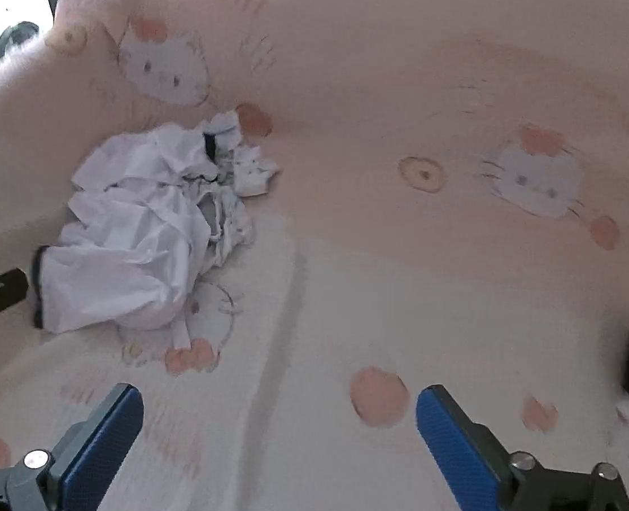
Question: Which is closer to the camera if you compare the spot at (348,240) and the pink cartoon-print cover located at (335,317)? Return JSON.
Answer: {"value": "pink cartoon-print cover located at (335,317)"}

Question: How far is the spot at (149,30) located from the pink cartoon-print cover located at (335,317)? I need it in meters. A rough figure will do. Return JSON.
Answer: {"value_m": 0.51}

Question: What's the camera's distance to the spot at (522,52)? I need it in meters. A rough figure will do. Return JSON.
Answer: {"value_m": 0.35}

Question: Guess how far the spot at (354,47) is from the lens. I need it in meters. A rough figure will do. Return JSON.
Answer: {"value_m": 0.42}

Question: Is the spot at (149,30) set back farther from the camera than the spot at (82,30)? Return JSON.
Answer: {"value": true}

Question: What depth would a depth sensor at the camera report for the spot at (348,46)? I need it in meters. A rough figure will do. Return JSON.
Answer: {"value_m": 0.42}

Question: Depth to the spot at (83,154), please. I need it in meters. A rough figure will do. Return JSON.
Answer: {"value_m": 0.39}

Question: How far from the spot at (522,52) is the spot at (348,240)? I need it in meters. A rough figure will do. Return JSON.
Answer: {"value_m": 0.37}

